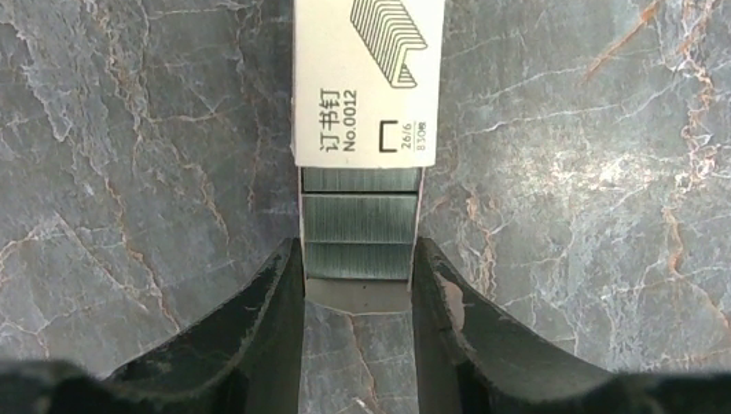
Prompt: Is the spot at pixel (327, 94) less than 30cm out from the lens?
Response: Yes

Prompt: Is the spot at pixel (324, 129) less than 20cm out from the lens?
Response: Yes

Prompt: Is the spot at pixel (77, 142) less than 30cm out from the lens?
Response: Yes

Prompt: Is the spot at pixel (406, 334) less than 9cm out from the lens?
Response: No

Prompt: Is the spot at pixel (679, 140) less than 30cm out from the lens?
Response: Yes

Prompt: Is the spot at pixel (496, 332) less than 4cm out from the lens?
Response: No

